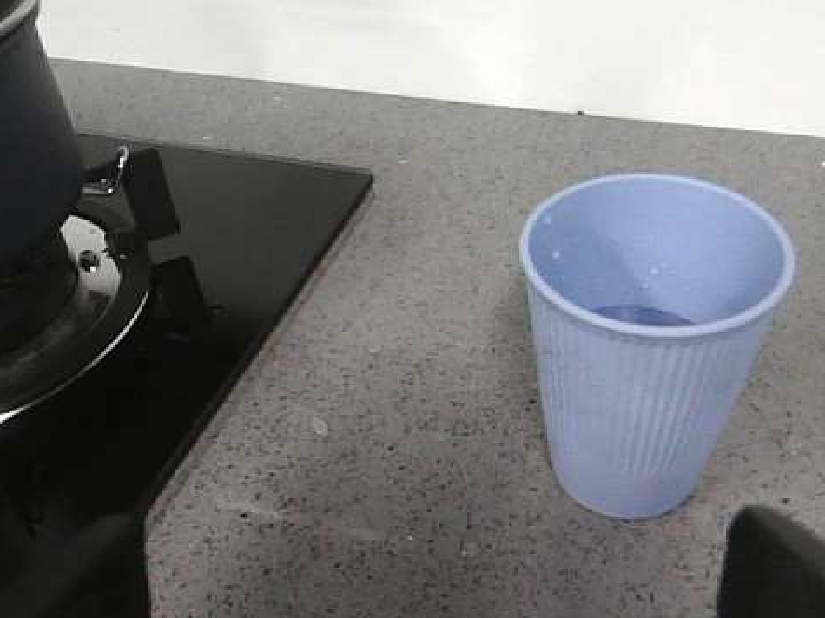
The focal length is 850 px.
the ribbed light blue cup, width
It measures about 2.9 inches.
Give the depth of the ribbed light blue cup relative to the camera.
Maybe 12.1 inches.
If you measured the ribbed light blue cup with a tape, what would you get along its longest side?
It comes to about 4.6 inches.
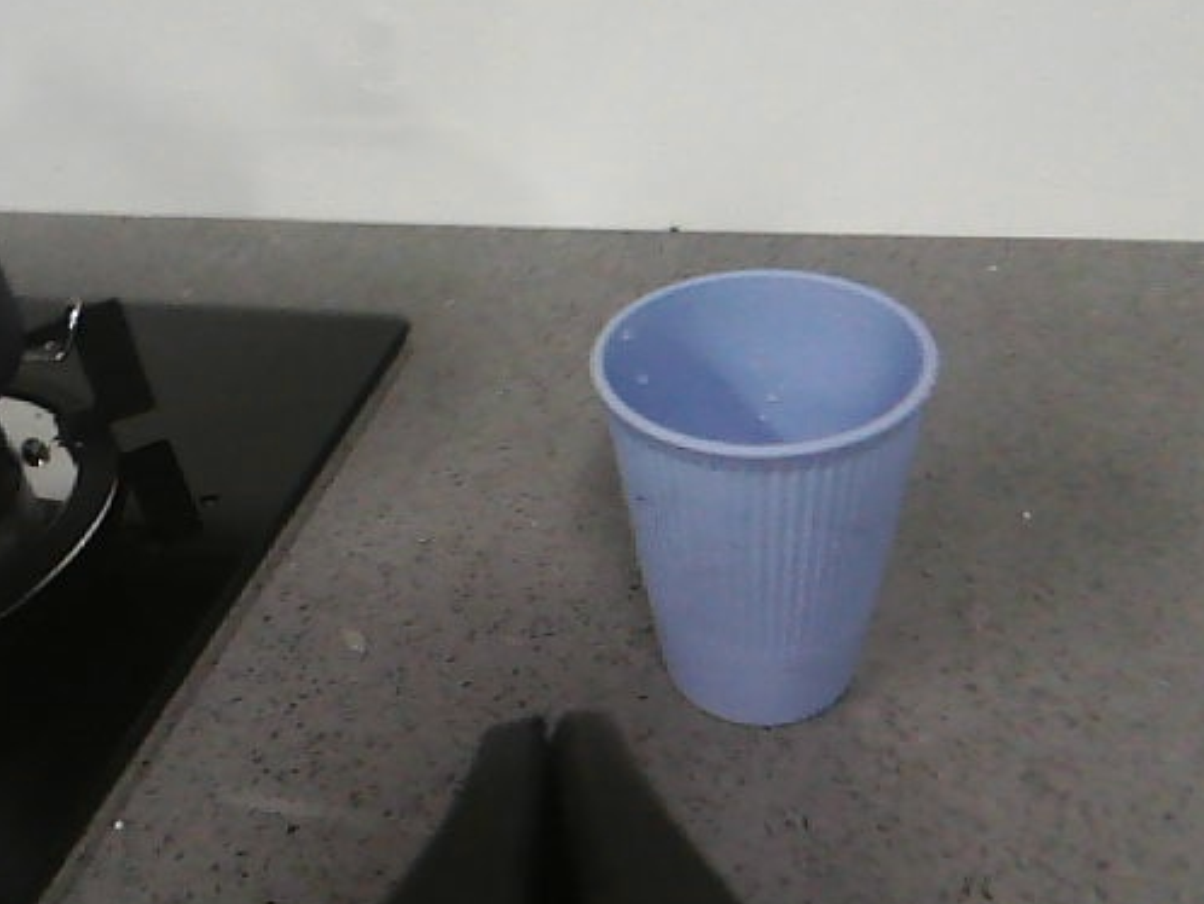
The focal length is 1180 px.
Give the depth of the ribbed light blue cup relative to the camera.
Maybe 13.0 inches.
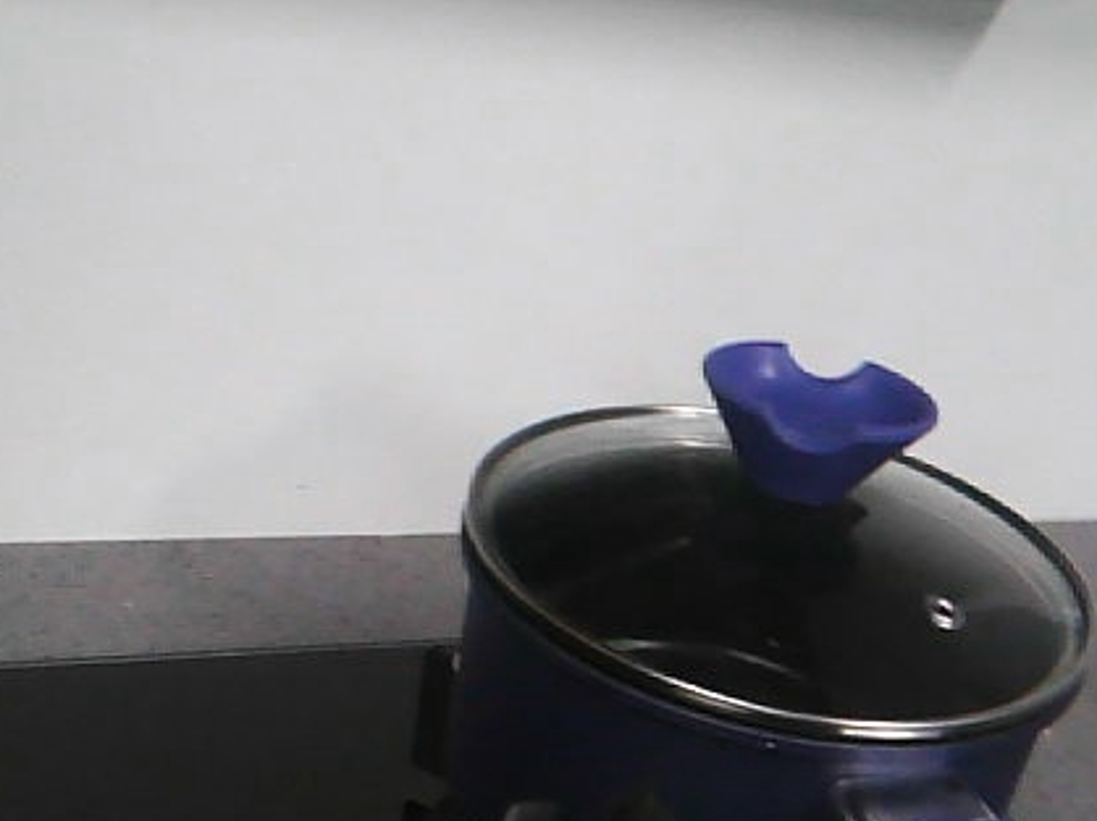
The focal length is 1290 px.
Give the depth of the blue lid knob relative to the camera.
Maybe 12.4 inches.
